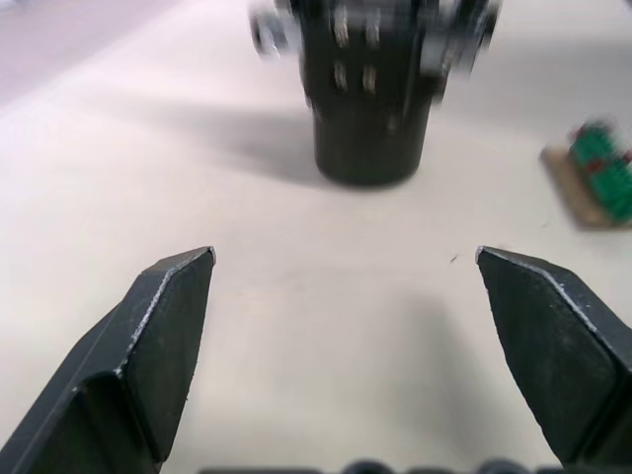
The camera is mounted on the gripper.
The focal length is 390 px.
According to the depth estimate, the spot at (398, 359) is 11 cm from the camera.
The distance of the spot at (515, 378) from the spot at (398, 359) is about 3 cm.
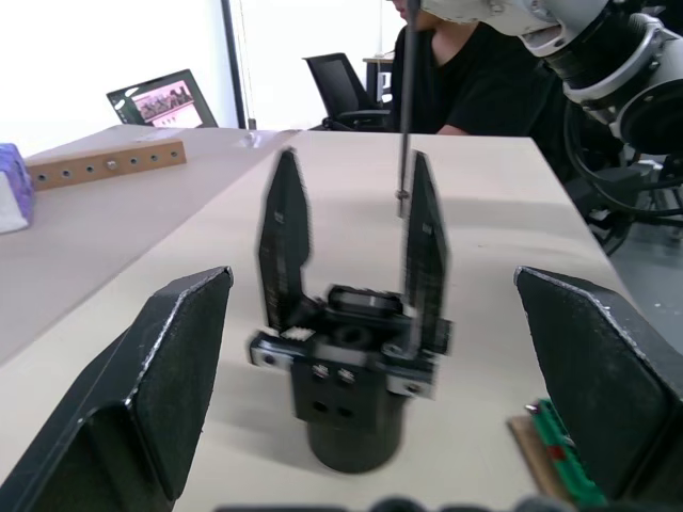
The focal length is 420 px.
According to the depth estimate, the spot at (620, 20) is 27 cm from the camera.
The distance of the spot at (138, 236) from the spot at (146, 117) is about 67 cm.
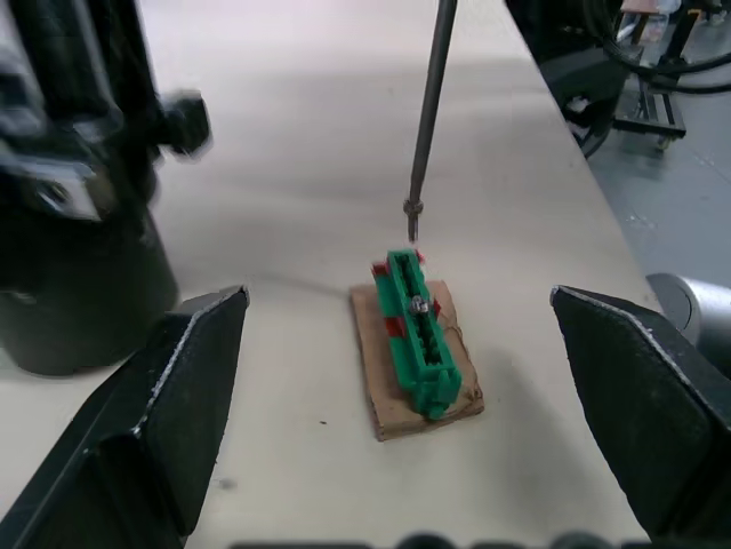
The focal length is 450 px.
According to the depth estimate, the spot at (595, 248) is 16 cm from the camera.
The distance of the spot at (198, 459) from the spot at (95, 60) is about 7 cm.
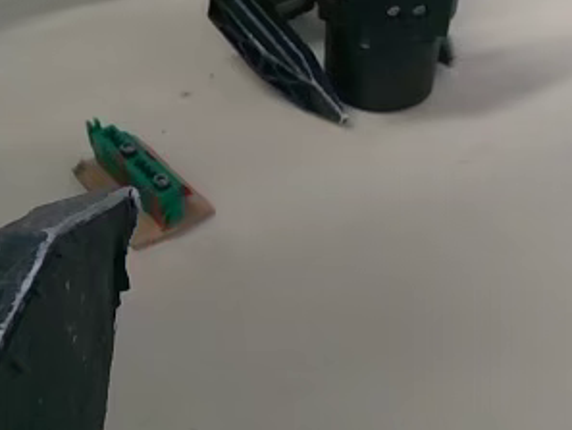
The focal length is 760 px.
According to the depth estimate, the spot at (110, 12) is 35 cm from the camera.
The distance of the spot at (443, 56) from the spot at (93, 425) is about 27 cm.
